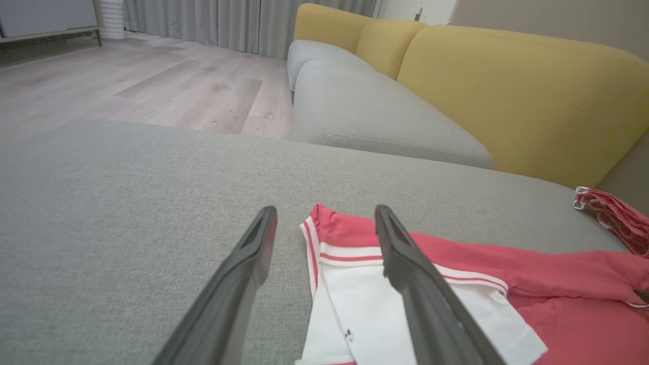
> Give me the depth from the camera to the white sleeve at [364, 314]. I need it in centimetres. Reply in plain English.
I'd say 17.6 cm.
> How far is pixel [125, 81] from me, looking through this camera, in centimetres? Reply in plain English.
I'd say 151.6 cm.
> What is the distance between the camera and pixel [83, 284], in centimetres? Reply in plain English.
The camera is 16.2 cm from pixel [83, 284].
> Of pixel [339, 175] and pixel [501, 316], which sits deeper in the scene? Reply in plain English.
I'd go with pixel [339, 175].
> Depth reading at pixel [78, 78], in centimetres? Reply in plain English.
140.9 cm from the camera.
